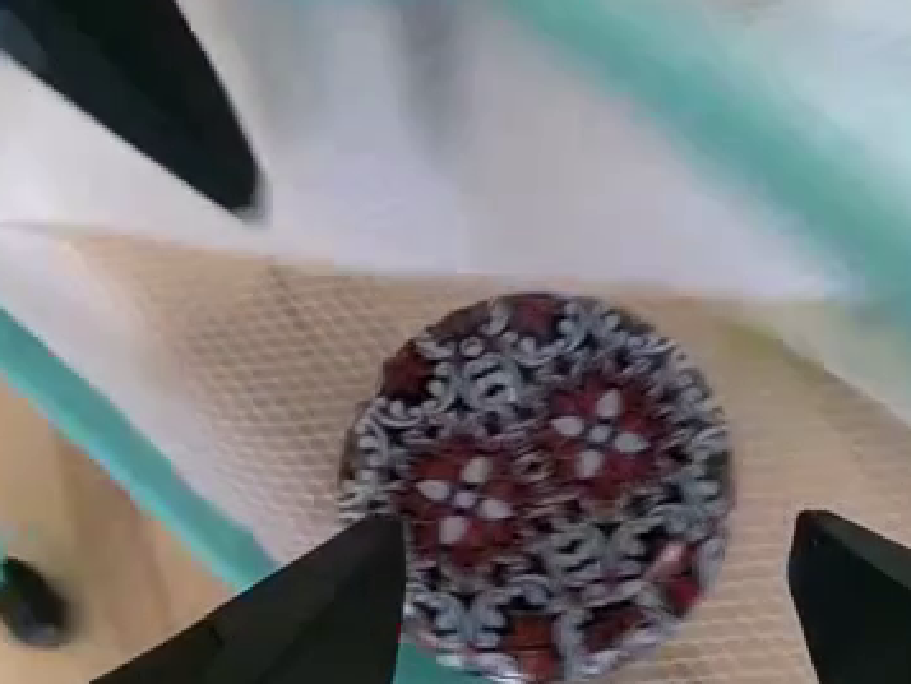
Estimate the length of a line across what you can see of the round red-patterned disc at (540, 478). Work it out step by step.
Physical span: about 6.0 cm
Edges: (456, 312), (632, 658)
Apparent span = sqrt((632 - 456)^2 + (658 - 312)^2) = 388 px
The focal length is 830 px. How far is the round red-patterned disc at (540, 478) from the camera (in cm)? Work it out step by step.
Depth = focal length * physical span / apparent span = 830 * 6.0 / 388 = 12.8 cm
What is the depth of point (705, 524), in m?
0.121
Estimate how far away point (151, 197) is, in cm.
18.7
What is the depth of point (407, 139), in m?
0.180
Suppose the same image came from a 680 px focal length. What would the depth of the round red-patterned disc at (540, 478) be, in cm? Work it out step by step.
Depth = focal length * physical span / apparent span = 680 * 6.0 / 388 = 10.5 cm
